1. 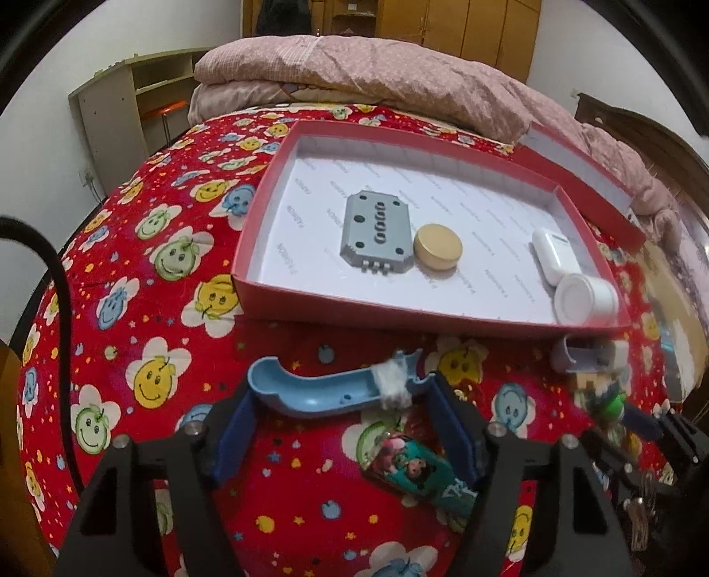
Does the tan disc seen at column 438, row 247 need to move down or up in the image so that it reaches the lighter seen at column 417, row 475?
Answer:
down
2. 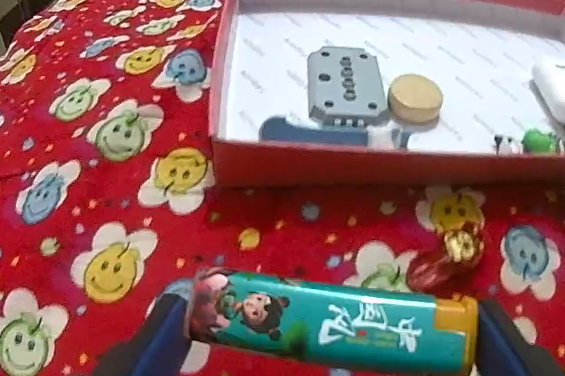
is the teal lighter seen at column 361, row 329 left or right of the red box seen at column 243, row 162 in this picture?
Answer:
right
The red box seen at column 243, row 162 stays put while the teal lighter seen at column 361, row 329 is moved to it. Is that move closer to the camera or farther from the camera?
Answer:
farther
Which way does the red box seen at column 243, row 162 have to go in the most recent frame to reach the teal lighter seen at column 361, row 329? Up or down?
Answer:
down
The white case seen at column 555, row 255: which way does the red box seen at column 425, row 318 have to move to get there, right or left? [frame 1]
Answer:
right
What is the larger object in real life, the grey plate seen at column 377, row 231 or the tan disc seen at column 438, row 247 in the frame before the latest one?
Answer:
the grey plate
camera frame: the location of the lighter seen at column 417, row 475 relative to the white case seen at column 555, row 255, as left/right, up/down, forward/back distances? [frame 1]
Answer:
left 130 mm; down 108 mm; back 62 mm
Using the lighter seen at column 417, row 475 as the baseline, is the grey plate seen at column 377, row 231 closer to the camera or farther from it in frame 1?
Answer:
farther
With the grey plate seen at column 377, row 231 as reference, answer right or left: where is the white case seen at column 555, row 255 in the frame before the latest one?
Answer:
right
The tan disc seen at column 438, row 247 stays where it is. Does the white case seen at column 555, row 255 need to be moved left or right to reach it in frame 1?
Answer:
left
